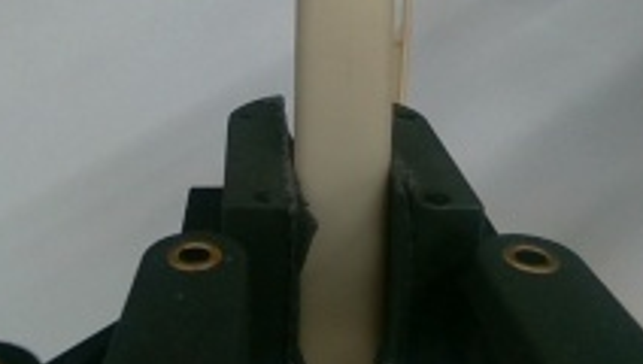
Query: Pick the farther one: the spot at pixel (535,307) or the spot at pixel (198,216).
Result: It would be the spot at pixel (198,216).
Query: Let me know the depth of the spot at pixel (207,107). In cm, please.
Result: Somewhere near 27.0 cm.
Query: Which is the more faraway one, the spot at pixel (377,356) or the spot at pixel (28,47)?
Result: The spot at pixel (28,47), by depth.
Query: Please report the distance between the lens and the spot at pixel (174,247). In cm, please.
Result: Maybe 7.5 cm.
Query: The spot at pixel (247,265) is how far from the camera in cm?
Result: Approximately 7.3 cm.
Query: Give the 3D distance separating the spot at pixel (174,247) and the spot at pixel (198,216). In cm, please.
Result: roughly 1.6 cm
